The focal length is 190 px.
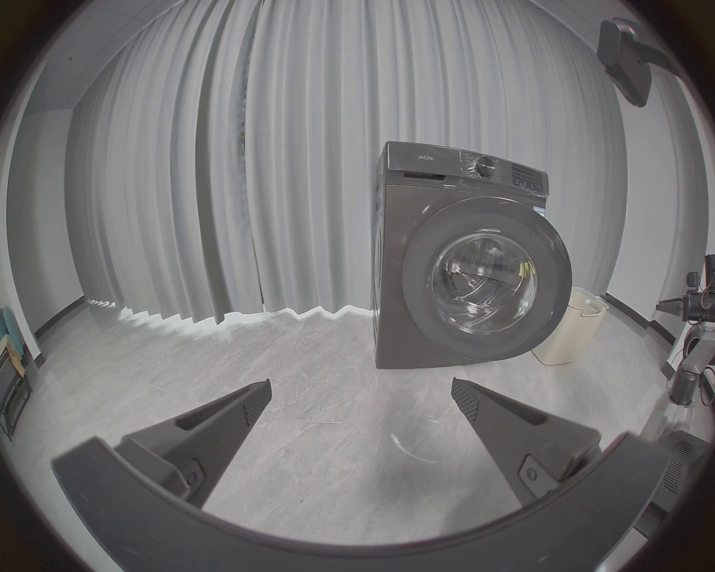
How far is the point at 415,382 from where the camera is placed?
2.422 ft

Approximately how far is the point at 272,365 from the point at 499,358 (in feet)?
2.99

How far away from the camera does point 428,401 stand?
649 mm

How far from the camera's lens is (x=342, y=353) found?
2.982ft

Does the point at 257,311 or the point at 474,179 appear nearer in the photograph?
the point at 474,179

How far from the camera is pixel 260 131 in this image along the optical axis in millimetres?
806

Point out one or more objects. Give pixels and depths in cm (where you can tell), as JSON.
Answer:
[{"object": "cream perforated laundry basket", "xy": [571, 338]}, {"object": "dark grey washing machine", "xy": [395, 245], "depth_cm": 57.6}]

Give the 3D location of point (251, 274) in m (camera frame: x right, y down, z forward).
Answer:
(-0.625, -0.068, 1.083)

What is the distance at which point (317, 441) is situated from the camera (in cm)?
51.9

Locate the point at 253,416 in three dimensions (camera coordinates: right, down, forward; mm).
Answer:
(-51, 65, 78)

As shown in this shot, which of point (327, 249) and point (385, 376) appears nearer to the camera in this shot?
point (385, 376)

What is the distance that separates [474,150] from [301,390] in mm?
1465

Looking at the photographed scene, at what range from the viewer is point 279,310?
125.9 cm

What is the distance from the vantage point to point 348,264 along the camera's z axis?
3.646ft

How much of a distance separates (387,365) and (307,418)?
0.38m

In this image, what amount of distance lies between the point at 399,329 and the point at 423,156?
574 mm

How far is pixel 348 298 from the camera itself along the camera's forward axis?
1.21 m

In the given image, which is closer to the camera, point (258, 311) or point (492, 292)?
point (492, 292)
